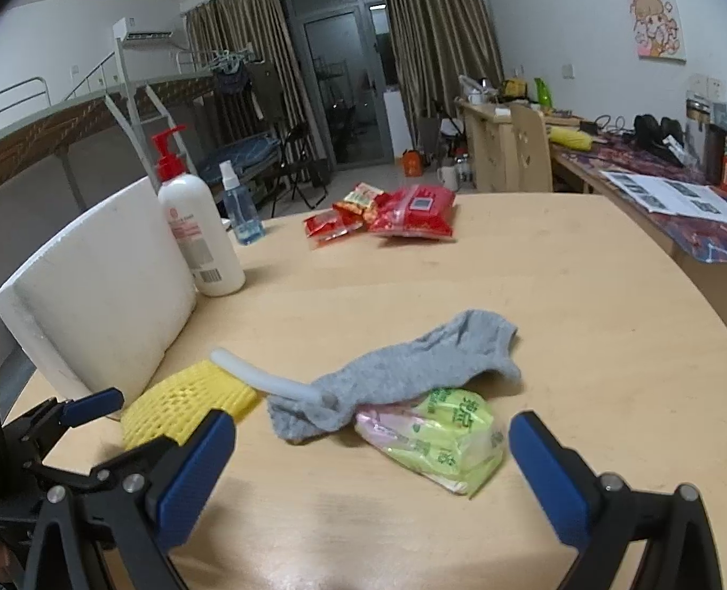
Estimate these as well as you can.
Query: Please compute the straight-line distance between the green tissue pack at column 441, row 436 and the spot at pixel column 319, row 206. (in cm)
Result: Roughly 285.4cm.
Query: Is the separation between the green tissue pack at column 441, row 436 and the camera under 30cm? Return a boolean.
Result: True
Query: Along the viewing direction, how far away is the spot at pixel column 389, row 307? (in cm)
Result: Roughly 27.8cm.
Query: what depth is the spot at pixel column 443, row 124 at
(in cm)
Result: Roughly 258.7cm.
